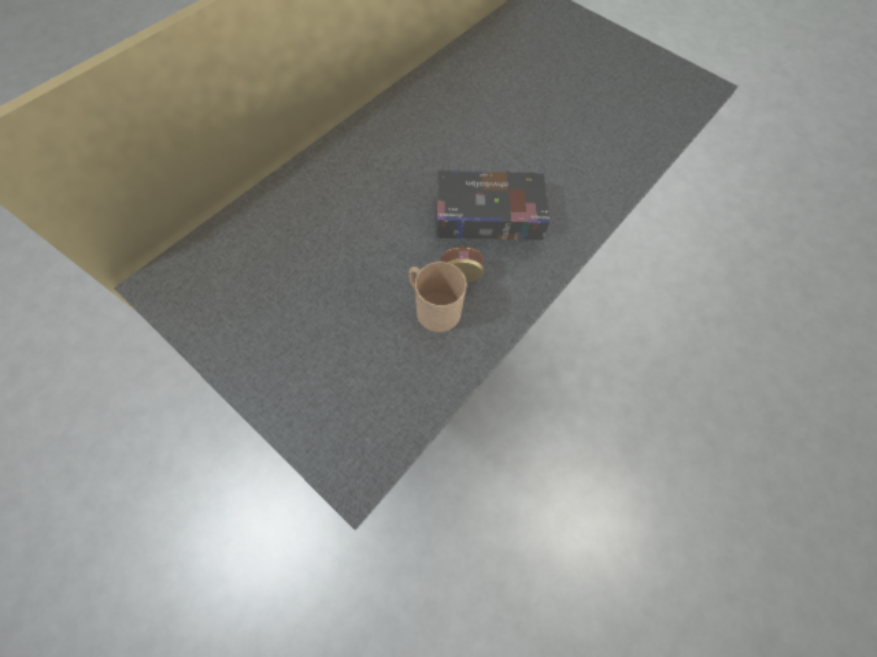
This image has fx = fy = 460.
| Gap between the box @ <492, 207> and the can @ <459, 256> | 7.7 cm |
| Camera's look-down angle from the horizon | 65 deg |
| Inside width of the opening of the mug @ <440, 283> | 8.6 cm |
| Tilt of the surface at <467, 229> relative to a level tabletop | 90 deg |
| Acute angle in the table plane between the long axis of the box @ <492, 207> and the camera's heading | 86 deg |
